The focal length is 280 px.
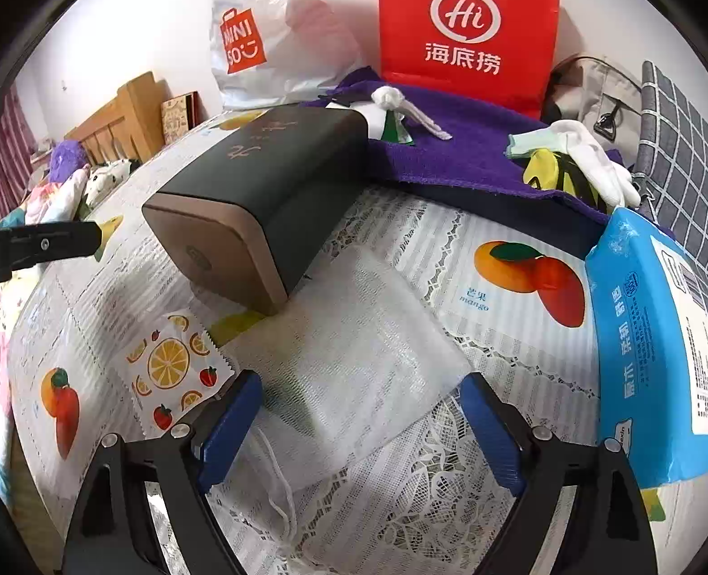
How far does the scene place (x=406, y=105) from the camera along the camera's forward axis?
0.223 m

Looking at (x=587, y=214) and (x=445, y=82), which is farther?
(x=445, y=82)

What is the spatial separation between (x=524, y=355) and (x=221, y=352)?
153 millimetres

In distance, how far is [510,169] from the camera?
0.210m

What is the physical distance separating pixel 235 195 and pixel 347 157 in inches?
2.91

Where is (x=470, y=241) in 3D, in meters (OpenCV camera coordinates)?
(0.073, -0.030, 0.163)

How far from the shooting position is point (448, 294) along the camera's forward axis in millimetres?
141

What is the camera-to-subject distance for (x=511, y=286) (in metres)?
0.143

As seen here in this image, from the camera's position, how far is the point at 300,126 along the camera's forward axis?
0.133 metres

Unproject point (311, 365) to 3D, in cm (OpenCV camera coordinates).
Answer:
(-1.9, 3.5, 12.1)

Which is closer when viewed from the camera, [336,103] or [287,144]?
[287,144]

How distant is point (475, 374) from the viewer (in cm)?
10.1

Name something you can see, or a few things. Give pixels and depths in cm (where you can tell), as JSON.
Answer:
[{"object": "white mesh drawstring bag", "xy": [369, 345]}, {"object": "towel", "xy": [468, 142], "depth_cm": 24.5}, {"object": "fruit-print sachet", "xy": [173, 367], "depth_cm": 11.5}]

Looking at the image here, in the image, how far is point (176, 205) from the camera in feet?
0.326

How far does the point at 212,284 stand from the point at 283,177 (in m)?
0.072

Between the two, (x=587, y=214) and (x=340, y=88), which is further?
(x=340, y=88)

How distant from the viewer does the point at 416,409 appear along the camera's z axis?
107 millimetres

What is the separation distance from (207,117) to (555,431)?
0.898m
